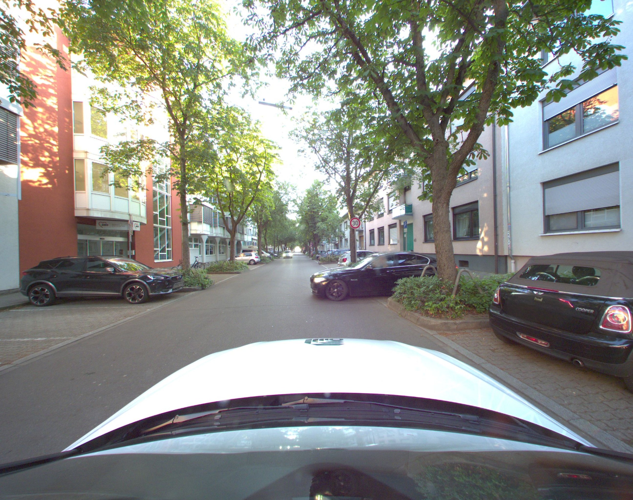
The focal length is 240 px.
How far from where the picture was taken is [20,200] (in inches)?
369

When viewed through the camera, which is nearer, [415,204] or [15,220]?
[15,220]

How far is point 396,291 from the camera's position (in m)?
6.07

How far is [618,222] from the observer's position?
6642mm

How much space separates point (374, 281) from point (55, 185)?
14800mm

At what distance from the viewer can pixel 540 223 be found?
8833 millimetres

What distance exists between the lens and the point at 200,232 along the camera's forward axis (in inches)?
951

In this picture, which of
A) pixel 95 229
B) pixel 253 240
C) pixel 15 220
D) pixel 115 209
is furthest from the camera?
pixel 253 240

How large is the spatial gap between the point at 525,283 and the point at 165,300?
31.2 feet

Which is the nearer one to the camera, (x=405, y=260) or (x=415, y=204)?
(x=405, y=260)

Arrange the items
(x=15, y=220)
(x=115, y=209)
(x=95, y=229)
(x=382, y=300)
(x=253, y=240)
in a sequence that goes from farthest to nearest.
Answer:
1. (x=253, y=240)
2. (x=95, y=229)
3. (x=115, y=209)
4. (x=15, y=220)
5. (x=382, y=300)

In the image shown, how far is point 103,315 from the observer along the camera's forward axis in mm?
6183

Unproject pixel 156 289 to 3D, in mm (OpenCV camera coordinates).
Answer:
(-5435, 1349, 7824)

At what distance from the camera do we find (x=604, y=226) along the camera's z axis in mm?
7073

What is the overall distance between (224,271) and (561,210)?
59.1 ft

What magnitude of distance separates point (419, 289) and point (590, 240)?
22.0 ft

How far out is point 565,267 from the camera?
3.01 m

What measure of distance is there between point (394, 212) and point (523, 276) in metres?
17.7

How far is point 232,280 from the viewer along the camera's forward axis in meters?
13.4

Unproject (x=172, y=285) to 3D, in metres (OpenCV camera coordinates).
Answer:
(-5.15, 1.26, 8.22)

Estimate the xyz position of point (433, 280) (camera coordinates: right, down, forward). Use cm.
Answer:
(261, 72, 548)

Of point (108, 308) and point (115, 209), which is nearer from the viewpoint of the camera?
point (108, 308)

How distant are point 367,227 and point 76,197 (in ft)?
86.5
